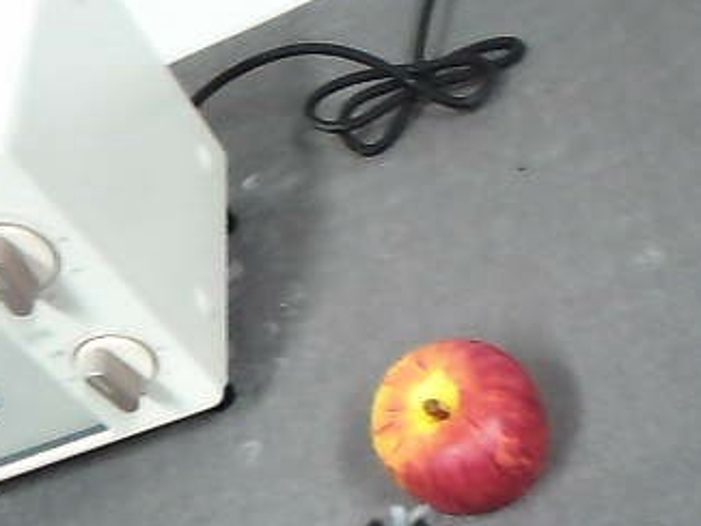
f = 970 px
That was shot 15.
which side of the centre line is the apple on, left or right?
Right
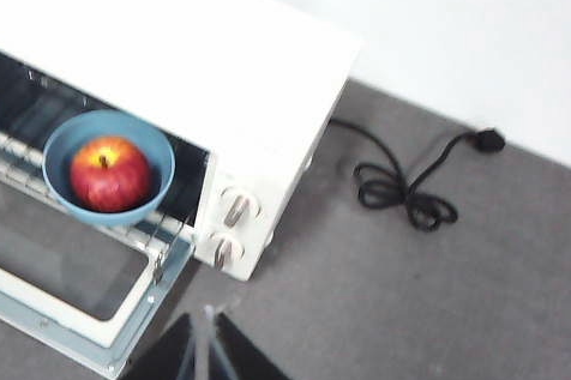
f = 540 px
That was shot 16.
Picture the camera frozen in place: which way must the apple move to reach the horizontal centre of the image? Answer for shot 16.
Right
